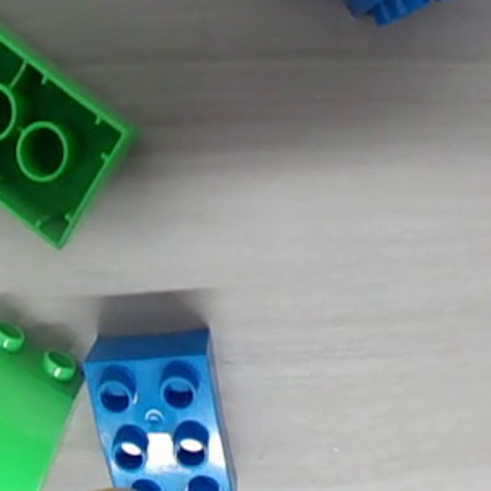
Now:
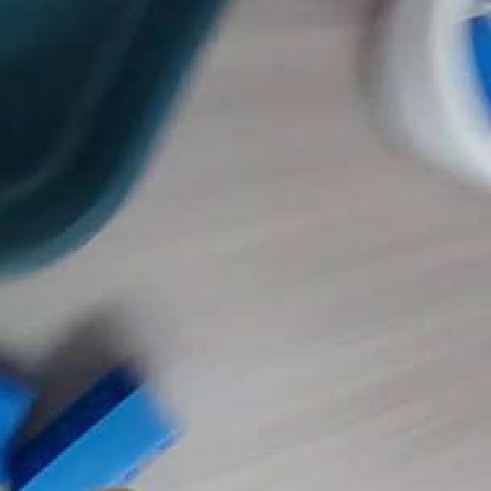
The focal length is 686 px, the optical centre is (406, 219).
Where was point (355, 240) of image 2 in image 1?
out of view
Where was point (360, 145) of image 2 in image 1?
out of view
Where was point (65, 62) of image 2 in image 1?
out of view
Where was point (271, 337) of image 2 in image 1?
out of view
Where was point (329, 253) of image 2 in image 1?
out of view
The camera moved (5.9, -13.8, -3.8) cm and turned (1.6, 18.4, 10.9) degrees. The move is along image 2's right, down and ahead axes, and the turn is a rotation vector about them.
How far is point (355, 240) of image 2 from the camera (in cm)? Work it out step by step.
In image 1: out of view, so can't triangulate
Depth by eye ≈ 26.1 cm
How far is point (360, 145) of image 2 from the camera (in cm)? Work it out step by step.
In image 1: out of view, so can't triangulate
Depth by eye ≈ 26.0 cm
